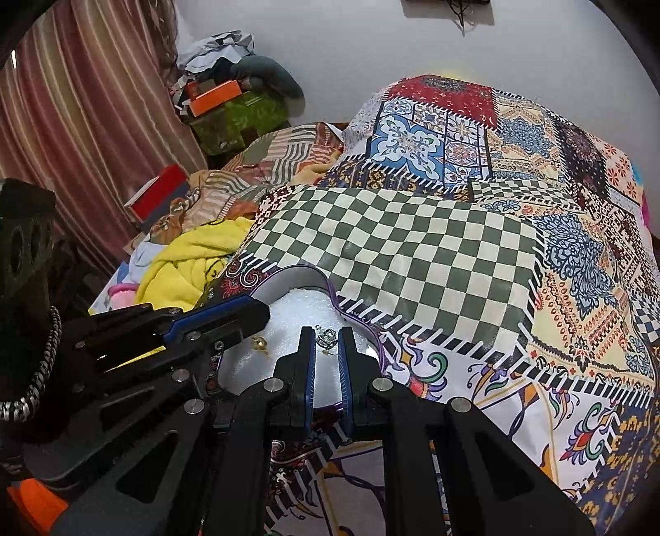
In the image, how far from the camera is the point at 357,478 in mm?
109

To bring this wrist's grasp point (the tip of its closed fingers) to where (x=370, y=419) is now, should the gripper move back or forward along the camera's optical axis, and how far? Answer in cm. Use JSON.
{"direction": "back", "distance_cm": 6.1}

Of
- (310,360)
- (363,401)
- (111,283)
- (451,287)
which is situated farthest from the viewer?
(111,283)

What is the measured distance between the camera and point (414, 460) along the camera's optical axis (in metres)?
0.047

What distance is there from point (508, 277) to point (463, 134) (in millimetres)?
382

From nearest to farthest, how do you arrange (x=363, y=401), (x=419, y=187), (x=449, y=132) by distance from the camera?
(x=363, y=401) < (x=419, y=187) < (x=449, y=132)

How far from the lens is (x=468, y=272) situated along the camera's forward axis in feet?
0.487

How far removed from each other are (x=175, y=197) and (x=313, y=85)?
99.3cm

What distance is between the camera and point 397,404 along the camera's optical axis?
68mm

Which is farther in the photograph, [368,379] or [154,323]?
[154,323]

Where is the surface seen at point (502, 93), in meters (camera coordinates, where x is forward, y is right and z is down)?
(0.370, 0.423, -0.421)

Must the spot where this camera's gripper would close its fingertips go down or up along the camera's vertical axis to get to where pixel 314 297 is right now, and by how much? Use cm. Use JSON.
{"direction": "up", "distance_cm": 2.0}

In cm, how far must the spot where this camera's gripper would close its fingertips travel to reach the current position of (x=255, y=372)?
5.0

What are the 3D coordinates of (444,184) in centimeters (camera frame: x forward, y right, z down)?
(34.5, 19.0, -13.7)

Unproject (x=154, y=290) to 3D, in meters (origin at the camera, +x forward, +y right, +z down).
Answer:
(0.331, -0.256, 0.026)

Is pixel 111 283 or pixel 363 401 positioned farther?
pixel 111 283

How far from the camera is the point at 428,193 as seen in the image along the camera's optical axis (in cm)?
34.2

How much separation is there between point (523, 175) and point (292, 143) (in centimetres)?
74.5

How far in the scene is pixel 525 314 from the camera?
0.383 feet

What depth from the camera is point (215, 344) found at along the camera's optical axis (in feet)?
0.351

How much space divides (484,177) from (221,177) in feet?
2.360

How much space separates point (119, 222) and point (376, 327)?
164.9 centimetres

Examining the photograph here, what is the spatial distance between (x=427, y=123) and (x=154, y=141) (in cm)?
157.0

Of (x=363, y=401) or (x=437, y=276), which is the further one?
(x=437, y=276)

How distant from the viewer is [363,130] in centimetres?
40.9

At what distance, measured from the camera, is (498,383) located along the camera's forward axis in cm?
11.1

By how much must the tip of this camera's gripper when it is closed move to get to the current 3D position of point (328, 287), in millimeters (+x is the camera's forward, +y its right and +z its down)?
(36, 3, -27)
